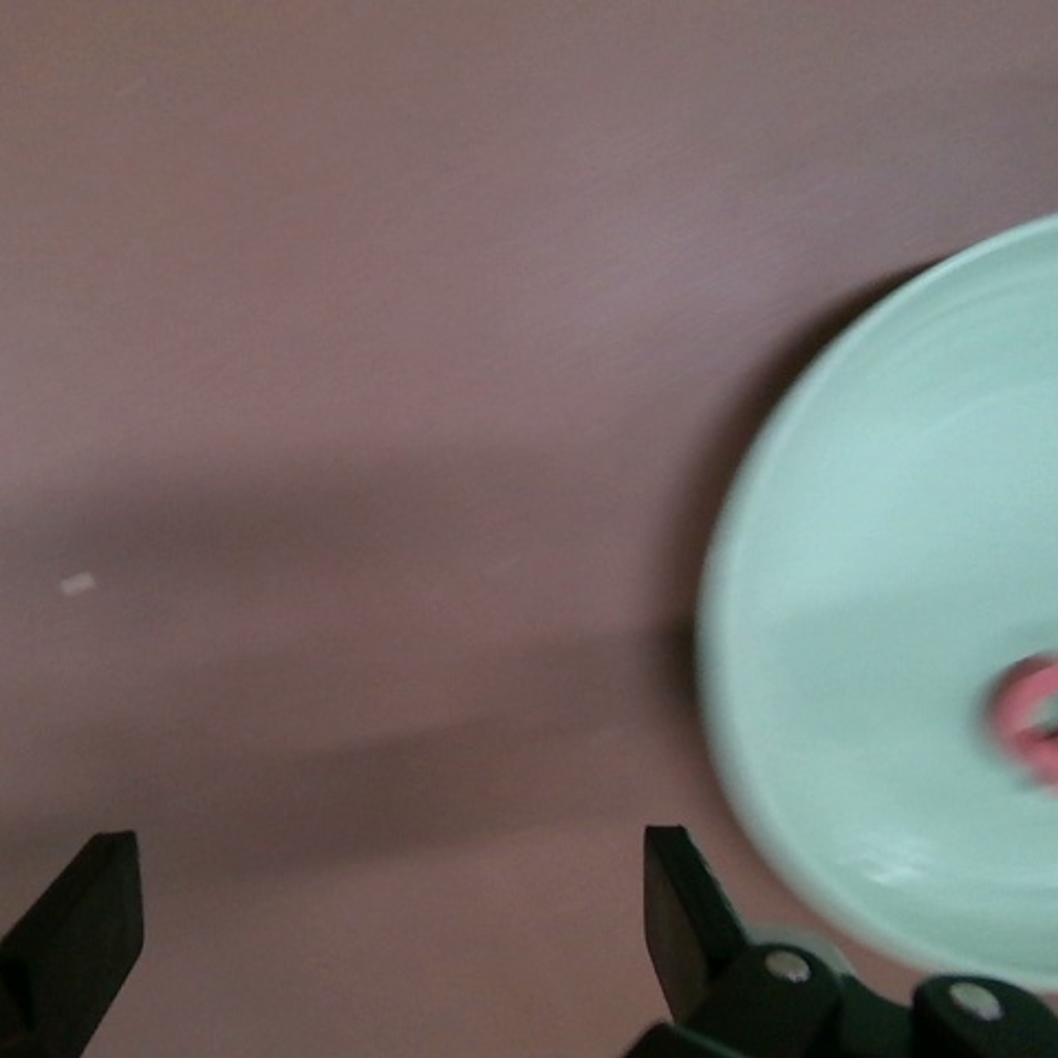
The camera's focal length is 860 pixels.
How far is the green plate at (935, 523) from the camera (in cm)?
22.1
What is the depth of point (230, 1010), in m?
0.257
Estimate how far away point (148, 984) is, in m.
0.256
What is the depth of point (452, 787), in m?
0.244
